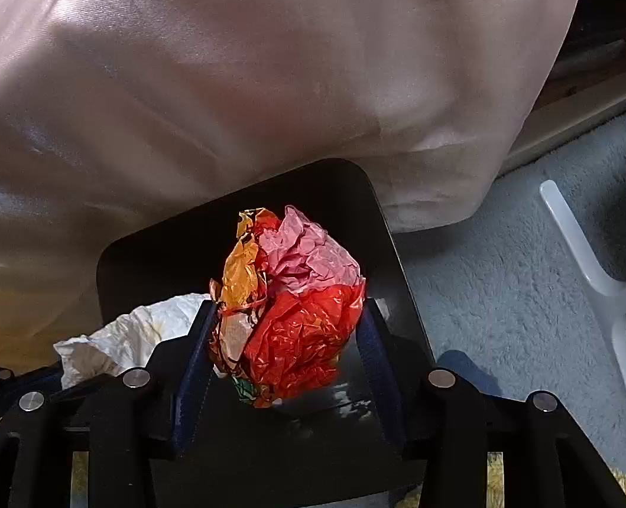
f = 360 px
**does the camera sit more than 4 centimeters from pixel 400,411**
yes

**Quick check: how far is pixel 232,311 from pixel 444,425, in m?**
The distance is about 0.065 meters.

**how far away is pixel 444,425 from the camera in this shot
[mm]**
68 millimeters.

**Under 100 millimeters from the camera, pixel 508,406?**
yes

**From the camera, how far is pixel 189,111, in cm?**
It's 12.0 centimeters away.

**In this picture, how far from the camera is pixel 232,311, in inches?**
Looks like 4.0 inches.

